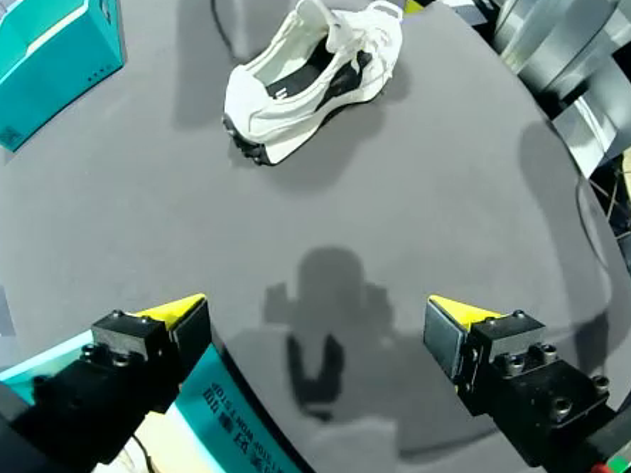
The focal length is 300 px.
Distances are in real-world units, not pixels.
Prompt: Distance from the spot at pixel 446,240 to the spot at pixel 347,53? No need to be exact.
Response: Roughly 10 inches in a straight line.

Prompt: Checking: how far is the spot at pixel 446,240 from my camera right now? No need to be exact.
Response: Approximately 13 inches.

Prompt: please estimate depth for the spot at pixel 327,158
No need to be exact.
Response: About 14 inches.

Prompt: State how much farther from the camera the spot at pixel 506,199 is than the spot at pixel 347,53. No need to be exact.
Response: My estimate is 3 inches.

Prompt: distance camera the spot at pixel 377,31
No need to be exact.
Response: Estimated at 13 inches.

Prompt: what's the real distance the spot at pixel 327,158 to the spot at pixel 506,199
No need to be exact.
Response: About 10 inches apart.

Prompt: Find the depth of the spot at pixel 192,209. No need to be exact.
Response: Estimated at 13 inches.

